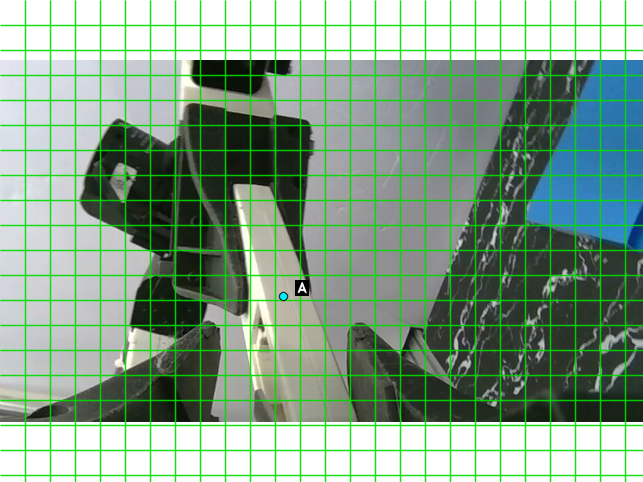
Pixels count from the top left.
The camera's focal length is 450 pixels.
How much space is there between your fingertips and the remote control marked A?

Close to 0.5 inches.

